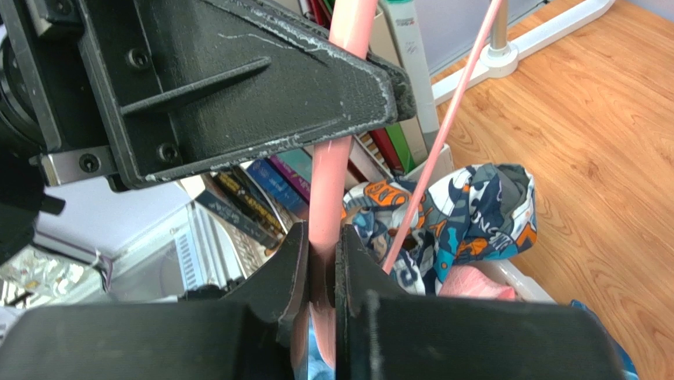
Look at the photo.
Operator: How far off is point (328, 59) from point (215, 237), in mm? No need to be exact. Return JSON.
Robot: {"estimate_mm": 636}
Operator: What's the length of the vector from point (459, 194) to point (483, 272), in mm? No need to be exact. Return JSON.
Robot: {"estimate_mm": 87}
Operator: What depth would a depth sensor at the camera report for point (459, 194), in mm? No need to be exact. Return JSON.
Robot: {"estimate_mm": 382}
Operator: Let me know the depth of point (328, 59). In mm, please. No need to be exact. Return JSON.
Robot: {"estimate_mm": 89}
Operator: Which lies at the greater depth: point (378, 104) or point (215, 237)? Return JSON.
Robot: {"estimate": "point (215, 237)"}
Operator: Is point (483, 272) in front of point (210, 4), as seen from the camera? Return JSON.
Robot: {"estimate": false}
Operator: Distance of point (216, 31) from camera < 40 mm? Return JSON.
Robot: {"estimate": false}
